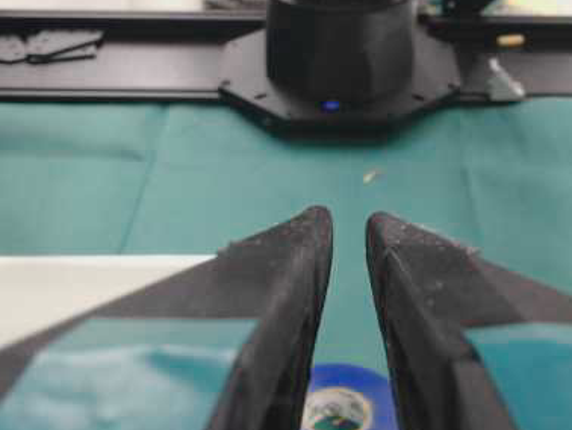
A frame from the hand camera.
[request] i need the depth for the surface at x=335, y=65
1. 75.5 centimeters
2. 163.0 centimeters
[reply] 1. 75.5 centimeters
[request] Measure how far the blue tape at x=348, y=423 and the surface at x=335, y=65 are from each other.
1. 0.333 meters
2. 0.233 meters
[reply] 1. 0.333 meters
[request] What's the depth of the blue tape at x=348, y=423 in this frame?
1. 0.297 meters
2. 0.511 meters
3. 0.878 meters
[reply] 2. 0.511 meters
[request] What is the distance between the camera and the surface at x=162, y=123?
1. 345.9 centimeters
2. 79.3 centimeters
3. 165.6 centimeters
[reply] 2. 79.3 centimeters
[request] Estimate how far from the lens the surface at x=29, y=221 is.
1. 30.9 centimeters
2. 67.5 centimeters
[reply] 2. 67.5 centimeters
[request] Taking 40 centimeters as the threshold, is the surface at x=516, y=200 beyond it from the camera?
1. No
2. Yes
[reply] 2. Yes
